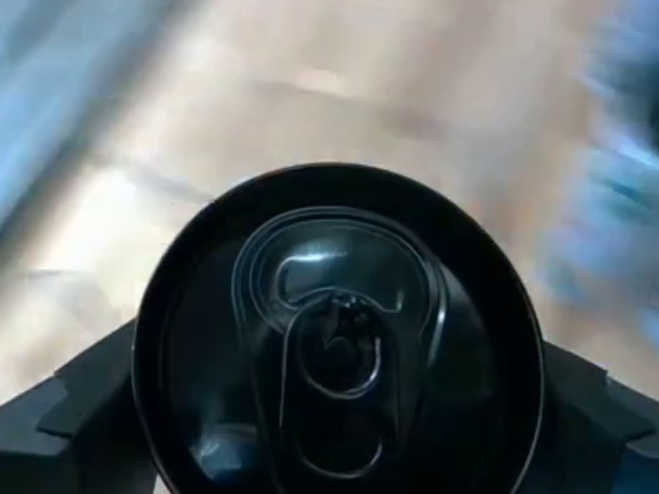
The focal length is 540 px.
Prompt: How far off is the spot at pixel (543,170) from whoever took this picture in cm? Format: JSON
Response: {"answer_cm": 39.6}

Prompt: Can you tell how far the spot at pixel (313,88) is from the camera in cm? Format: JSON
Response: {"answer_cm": 45.3}

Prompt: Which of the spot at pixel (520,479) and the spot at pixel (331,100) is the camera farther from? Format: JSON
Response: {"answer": "spot at pixel (331,100)"}

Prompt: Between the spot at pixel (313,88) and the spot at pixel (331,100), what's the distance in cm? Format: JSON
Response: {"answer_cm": 2.1}

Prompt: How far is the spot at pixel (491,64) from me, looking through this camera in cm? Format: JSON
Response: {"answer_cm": 44.3}

